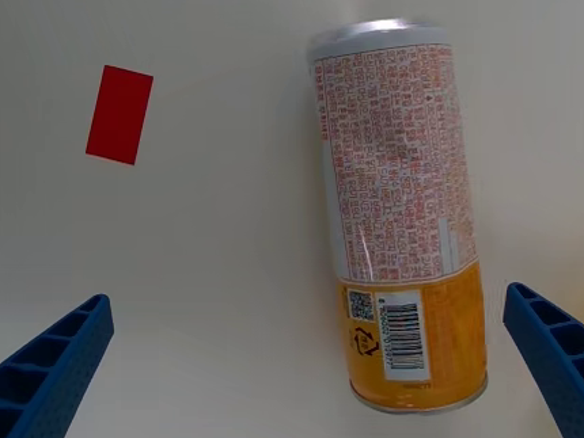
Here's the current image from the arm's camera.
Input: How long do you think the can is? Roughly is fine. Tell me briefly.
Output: 5 inches.
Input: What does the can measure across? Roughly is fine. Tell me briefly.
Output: Maybe 2 inches.
